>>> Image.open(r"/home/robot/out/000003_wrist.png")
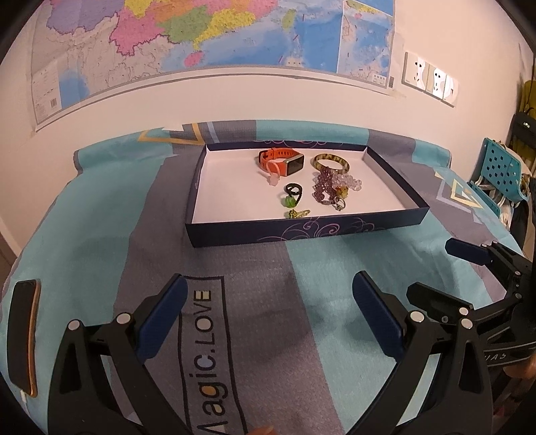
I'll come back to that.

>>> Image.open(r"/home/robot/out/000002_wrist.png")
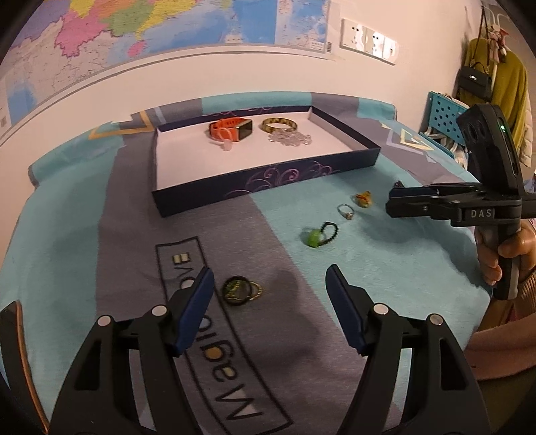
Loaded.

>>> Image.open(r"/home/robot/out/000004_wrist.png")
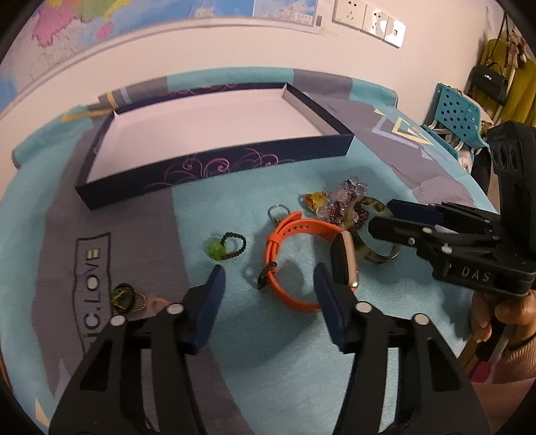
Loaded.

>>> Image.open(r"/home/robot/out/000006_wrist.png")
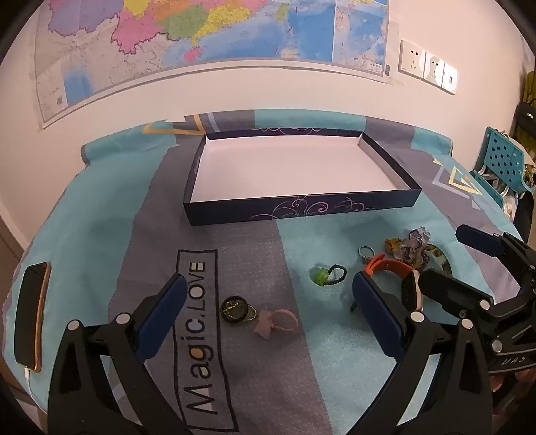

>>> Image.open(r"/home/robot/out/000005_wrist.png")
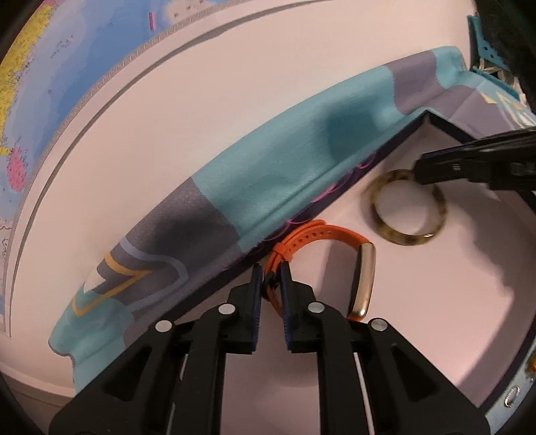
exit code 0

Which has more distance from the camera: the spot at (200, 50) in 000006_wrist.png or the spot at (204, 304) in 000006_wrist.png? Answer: The spot at (200, 50) in 000006_wrist.png
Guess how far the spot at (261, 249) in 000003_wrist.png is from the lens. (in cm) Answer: 19.7 cm
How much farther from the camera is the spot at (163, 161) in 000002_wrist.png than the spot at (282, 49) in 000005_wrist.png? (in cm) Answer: 11.6 cm
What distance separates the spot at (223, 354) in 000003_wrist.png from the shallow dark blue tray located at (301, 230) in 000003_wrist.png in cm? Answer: 13.2 cm
